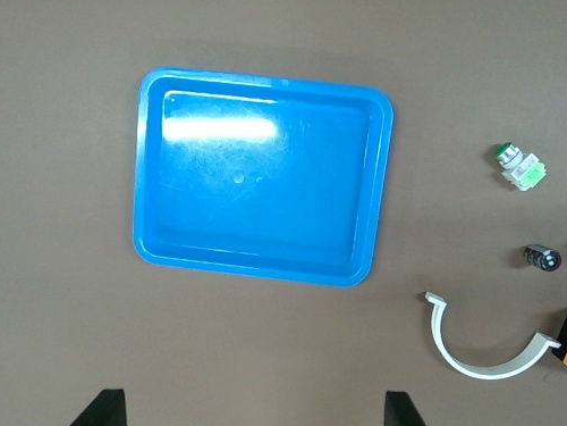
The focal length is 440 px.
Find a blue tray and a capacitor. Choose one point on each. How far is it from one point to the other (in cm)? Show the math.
Blue tray: at (260, 170), depth ≈ 60.9 cm
Capacitor: at (544, 257), depth ≈ 56.3 cm
Offset in the image plane ≈ 38.8 cm
Depth offset = 60.9 - 56.3 = 4.6 cm
Distance = sqrt(offset in the image plane^2 + depth offset^2) = sqrt(38.8^2 + 4.6^2) = 39.1 cm
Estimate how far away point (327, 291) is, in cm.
63.7
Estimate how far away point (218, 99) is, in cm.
59.3
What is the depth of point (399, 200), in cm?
60.7
